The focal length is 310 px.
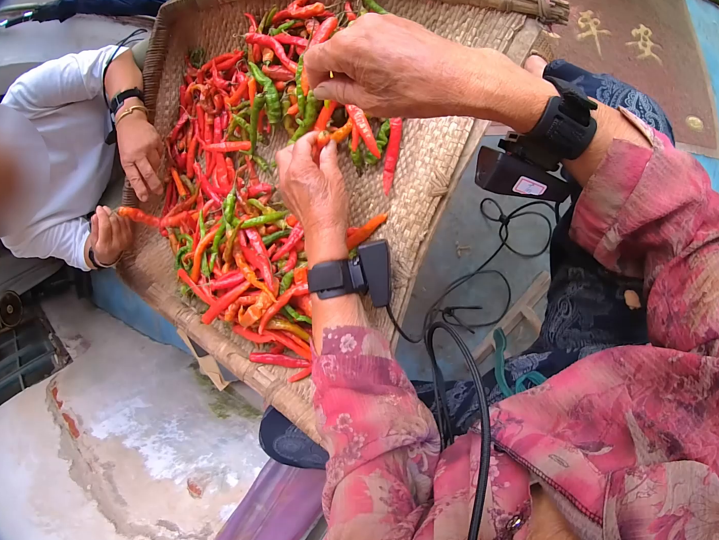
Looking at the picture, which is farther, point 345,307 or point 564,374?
point 345,307

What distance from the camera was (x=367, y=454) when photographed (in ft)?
0.751

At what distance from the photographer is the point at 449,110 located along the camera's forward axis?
16.1 cm

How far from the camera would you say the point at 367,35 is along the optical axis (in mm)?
144

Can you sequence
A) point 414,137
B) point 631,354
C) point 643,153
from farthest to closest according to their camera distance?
point 414,137 > point 631,354 > point 643,153

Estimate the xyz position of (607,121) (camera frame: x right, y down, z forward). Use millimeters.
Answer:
(148, -94, 130)

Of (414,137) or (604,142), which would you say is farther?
(414,137)

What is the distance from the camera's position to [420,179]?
34.7 centimetres

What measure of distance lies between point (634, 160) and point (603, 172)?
25 mm

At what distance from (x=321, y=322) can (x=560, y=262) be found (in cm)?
28.0

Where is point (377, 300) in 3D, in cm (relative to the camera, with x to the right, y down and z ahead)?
(1.9, 3.3, 33.5)

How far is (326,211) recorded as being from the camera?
12.38 inches

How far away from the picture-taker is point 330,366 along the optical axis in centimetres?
29.0

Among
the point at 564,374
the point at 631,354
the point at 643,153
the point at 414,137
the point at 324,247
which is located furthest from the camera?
the point at 414,137

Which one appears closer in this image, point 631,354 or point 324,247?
point 631,354

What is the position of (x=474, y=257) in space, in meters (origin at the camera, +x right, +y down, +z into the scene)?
(0.258, -0.029, 0.674)

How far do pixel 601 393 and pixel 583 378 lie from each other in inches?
1.18

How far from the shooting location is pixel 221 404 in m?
0.986

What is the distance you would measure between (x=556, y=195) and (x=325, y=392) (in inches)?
10.46

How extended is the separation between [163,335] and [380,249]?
151.4 centimetres

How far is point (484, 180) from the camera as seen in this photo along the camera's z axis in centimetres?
19.0

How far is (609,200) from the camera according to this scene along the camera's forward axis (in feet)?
0.515

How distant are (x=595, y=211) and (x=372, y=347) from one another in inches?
9.45
